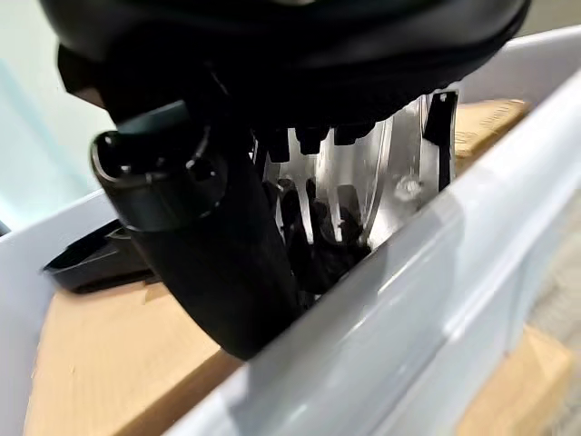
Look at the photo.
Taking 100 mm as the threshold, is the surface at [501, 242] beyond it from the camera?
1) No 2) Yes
1
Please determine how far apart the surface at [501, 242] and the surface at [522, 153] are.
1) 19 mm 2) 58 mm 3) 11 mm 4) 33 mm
4
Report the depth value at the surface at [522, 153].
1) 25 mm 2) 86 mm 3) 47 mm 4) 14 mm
2
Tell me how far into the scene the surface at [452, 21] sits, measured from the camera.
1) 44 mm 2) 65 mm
1
